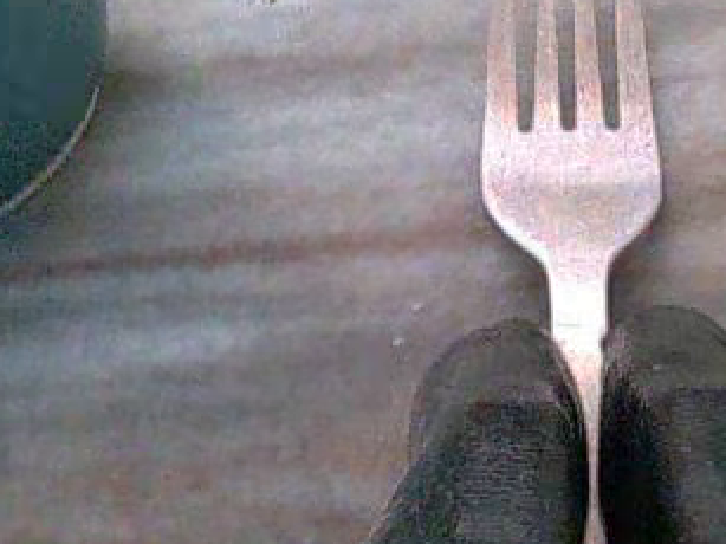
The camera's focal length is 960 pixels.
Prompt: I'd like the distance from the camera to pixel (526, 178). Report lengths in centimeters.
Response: 12.1

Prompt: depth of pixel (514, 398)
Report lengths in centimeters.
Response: 7.6

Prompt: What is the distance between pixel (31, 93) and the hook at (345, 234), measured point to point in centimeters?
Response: not visible

